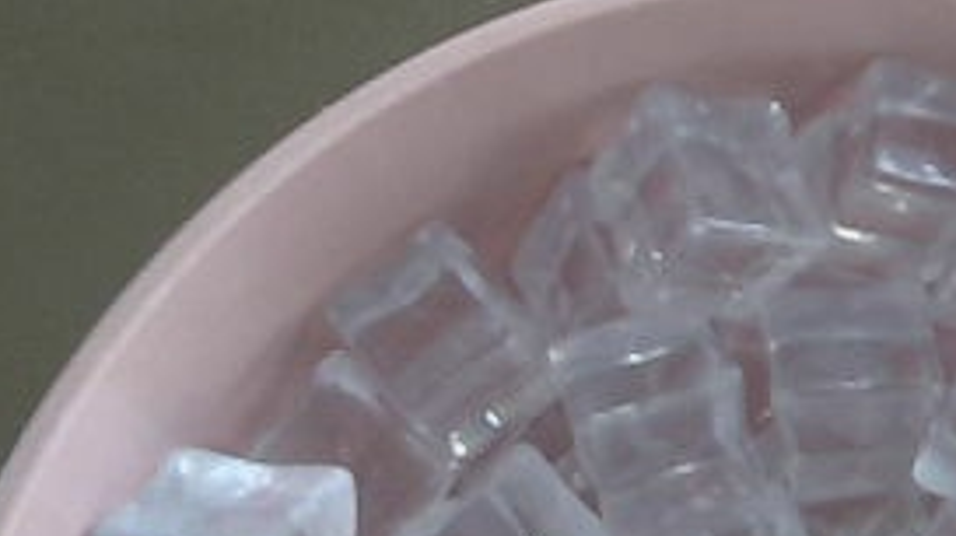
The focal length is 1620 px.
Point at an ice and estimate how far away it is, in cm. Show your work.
Location: (446, 345)
Edges: (386, 266), (516, 431)
Size in the image = sqrt((516 - 386)^2 + (431 - 266)^2) = 210 px
Real size: about 2.7 cm
Depth = focal length * real size / size in the image = 1620 * 2.7 / 210 = 20.8 cm
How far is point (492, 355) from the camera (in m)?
0.209
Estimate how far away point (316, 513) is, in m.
0.190
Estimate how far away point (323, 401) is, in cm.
20.6
